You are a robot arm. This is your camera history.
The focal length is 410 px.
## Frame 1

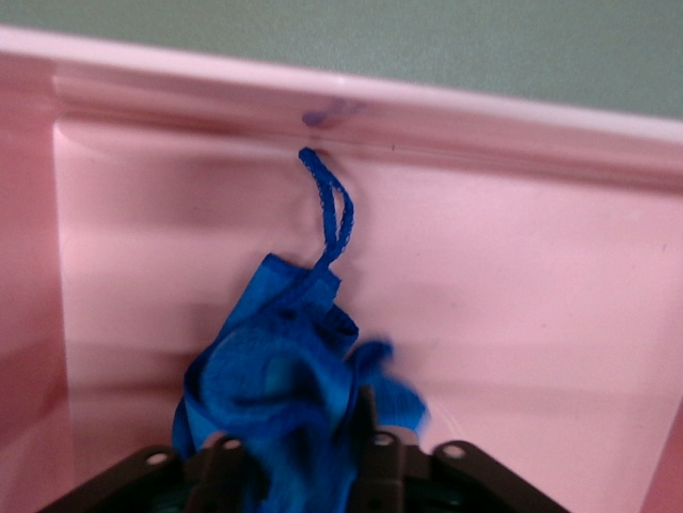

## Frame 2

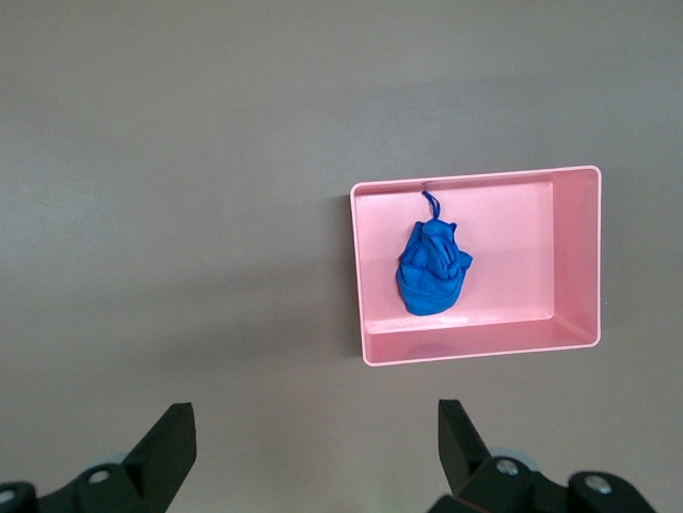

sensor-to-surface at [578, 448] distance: 27 inches
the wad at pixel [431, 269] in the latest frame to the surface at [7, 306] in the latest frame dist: 25 inches
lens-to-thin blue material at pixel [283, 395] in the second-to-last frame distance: 6 inches
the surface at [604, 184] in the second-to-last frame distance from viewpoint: 7 inches
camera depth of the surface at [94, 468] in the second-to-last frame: 8 inches
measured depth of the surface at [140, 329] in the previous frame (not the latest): 7 inches
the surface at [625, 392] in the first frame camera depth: 8 inches
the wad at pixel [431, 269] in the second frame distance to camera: 23 inches
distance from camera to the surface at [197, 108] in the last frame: 23 inches
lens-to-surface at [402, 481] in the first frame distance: 4 inches
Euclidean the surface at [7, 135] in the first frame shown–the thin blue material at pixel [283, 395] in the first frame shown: 5 inches
